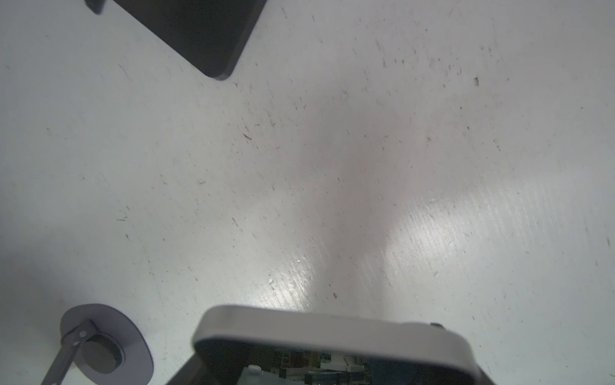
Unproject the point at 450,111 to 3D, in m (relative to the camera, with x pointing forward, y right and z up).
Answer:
(0.124, 0.075, 0.039)

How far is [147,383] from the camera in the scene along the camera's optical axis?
211mm

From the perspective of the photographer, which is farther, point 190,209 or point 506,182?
point 190,209

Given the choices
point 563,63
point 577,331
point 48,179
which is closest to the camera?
point 563,63

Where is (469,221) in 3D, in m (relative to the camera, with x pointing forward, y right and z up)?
(0.133, 0.093, -0.015)

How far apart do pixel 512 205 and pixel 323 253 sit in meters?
0.11

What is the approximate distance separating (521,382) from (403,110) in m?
0.18

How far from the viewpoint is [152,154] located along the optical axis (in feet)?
0.53

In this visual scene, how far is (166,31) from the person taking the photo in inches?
5.37

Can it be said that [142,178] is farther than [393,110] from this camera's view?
Yes

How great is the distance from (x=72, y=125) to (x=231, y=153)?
0.10m

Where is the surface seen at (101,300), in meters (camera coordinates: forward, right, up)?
(0.199, -0.158, -0.079)

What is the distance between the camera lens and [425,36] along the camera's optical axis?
119mm

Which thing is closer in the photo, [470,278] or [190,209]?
[470,278]

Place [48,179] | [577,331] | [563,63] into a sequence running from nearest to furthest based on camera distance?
[563,63] → [577,331] → [48,179]

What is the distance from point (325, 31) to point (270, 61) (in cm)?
3.2

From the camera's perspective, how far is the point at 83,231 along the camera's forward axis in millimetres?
186

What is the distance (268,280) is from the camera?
0.17m

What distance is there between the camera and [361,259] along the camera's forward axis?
0.15 meters

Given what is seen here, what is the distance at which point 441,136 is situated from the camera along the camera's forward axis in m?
0.13

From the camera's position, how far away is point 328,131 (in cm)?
13.8

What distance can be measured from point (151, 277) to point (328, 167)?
151 mm

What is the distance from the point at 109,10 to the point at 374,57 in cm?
14.7
